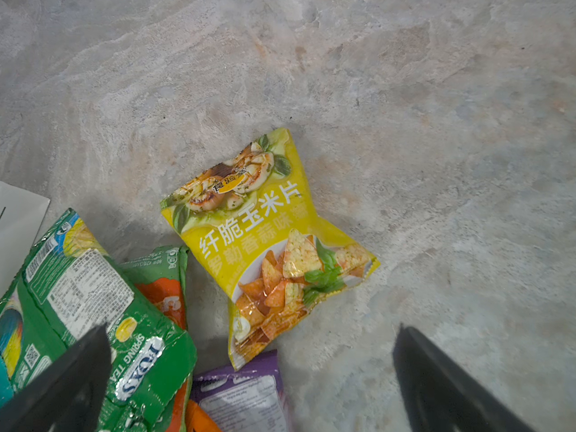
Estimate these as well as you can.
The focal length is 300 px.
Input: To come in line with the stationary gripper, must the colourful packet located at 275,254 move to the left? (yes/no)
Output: yes
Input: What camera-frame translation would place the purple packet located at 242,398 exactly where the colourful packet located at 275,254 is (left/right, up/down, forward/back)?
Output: right: 23 mm; up: 94 mm; forward: 4 mm
